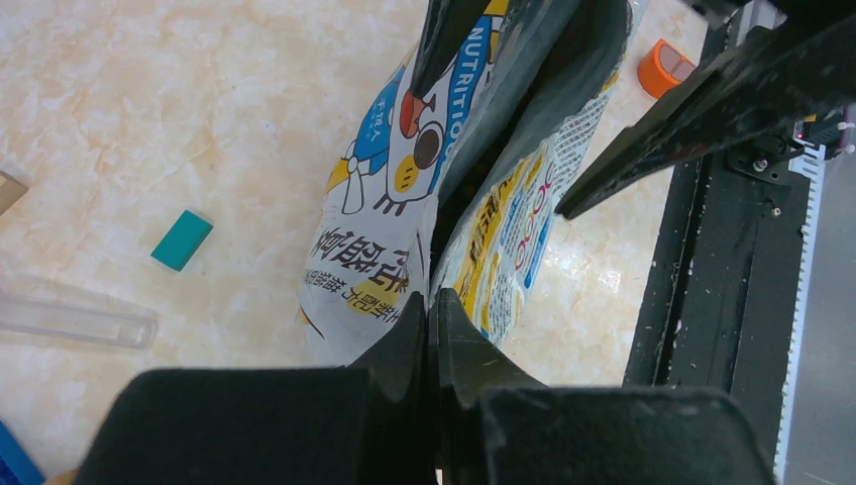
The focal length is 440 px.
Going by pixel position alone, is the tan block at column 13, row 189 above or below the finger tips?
Above.

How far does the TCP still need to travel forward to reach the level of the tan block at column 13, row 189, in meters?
0.195 meters.

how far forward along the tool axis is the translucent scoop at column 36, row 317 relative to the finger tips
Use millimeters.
105 millimeters.

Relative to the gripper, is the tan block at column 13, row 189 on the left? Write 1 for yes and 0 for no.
1

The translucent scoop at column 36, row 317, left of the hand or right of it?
Left.

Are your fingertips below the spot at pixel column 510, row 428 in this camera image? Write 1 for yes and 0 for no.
0.

